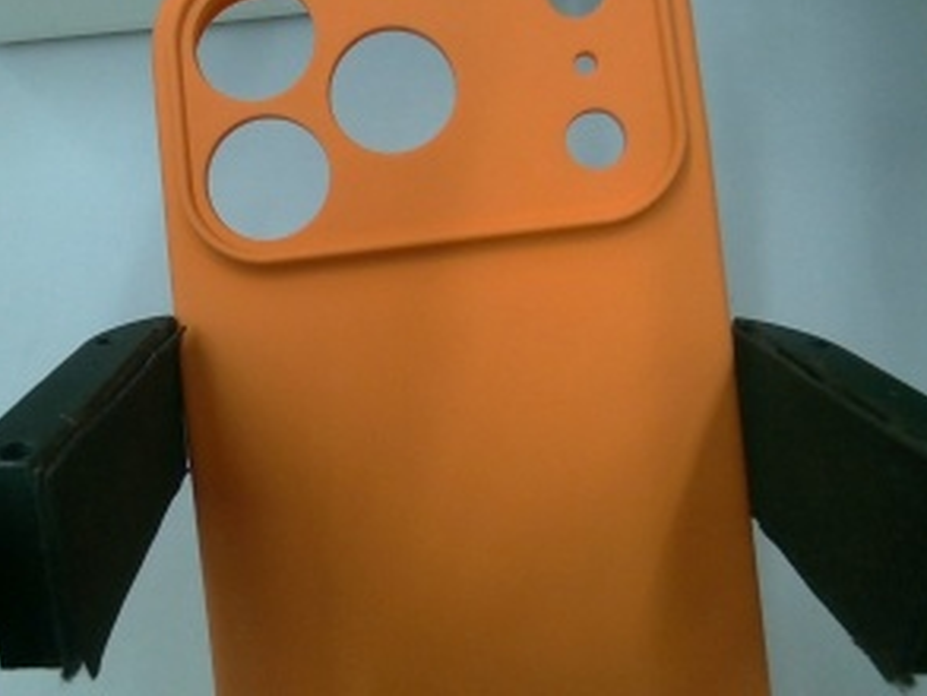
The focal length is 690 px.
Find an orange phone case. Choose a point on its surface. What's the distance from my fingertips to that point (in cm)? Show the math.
Where the fingertips would meet: at (435, 362), depth ≈ 11.4 cm
Orange phone case: at (472, 501), depth ≈ 8.4 cm
Forward = object depth − fingertip depth = 8.4 − 11.4 = -3.0 cm
Right of the fingertips ≈ 0.2 cm
Down from the fingertips ≈ 1.5 cm
Total distance = √(forward² + right² + down²) = √((-3.0)² + 0.2² + 1.5²) = 3.4 cm
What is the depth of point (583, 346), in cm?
8.3
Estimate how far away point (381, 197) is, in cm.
8.5
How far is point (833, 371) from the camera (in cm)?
7.3
